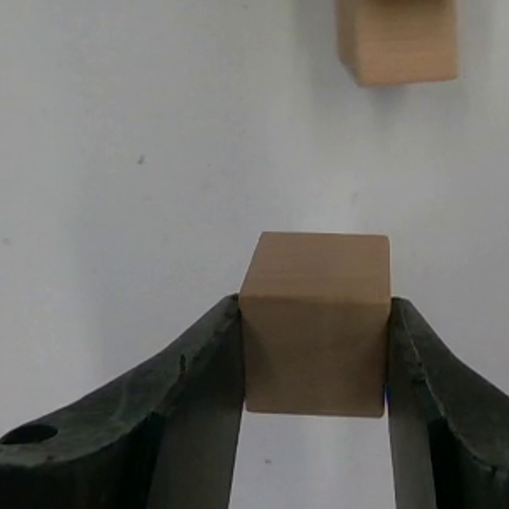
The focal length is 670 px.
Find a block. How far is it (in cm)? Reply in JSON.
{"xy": [317, 290], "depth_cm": 13.4}
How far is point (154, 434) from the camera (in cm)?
7.7
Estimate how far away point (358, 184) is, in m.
0.287
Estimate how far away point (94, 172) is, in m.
0.275
